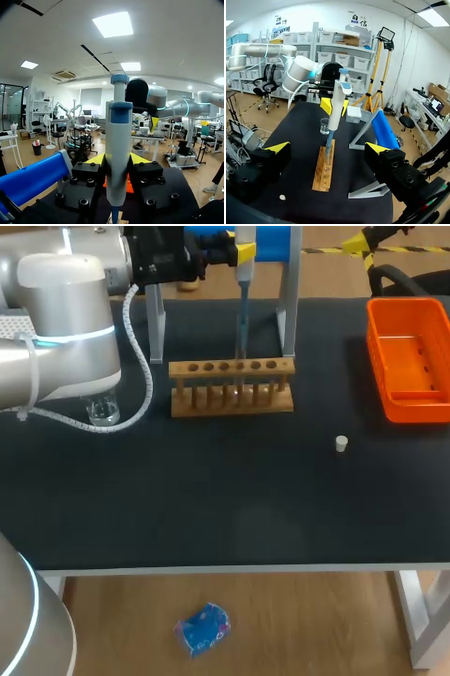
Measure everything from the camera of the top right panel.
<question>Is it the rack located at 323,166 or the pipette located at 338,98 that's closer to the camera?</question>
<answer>The pipette</answer>
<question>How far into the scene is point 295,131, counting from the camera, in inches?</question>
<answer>Approx. 23.3 in</answer>
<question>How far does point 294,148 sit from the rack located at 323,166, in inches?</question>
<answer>Approx. 8.8 in</answer>
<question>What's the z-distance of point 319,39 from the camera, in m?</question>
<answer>Approx. 1.566 m</answer>
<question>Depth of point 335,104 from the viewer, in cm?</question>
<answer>Approx. 21.5 cm</answer>
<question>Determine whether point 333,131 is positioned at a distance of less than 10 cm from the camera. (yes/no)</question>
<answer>No</answer>
